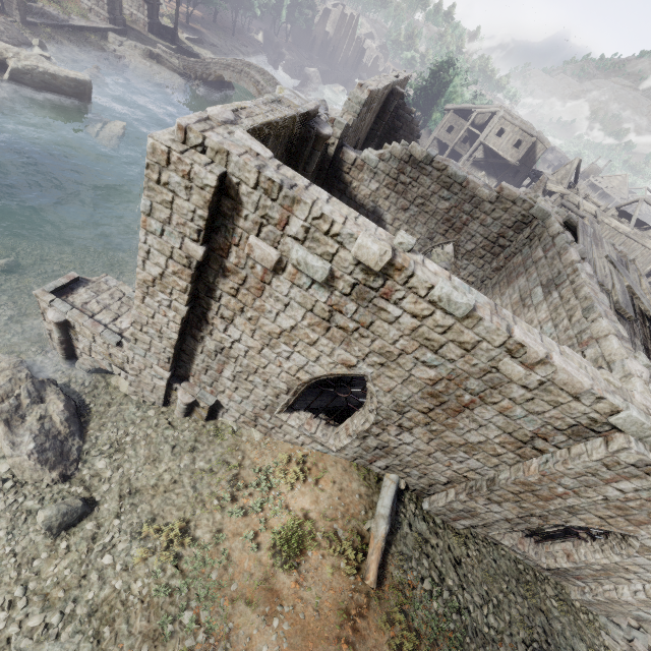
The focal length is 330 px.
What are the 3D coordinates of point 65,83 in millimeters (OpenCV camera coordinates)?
(-17341, -16119, 21719)

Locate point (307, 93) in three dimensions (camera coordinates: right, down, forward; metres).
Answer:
(-3.61, -47.08, 65.94)

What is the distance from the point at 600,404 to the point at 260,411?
779 centimetres

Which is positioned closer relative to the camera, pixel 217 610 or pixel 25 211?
pixel 217 610

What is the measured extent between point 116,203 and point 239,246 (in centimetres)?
1849

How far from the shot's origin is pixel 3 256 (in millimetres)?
14227

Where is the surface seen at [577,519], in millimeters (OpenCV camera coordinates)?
(6212, 4781, 8031)

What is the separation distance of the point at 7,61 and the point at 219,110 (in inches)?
1040

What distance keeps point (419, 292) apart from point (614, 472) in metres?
5.18

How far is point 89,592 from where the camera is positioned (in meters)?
7.03

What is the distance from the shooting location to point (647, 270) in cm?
3962

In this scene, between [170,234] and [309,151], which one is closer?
[170,234]

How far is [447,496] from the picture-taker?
8.98 m

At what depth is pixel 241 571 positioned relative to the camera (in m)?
7.47

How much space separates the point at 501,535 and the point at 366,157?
14.2 m

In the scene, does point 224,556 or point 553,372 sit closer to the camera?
point 553,372

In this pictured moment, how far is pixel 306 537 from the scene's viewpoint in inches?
311

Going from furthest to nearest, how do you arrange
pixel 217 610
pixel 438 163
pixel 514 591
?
pixel 438 163
pixel 514 591
pixel 217 610

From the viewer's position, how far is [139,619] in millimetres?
6770

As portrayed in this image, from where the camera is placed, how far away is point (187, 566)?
7523 millimetres

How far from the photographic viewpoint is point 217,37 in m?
52.3

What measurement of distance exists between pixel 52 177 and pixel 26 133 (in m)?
4.67

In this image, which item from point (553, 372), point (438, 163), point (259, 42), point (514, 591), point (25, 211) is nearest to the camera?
point (553, 372)
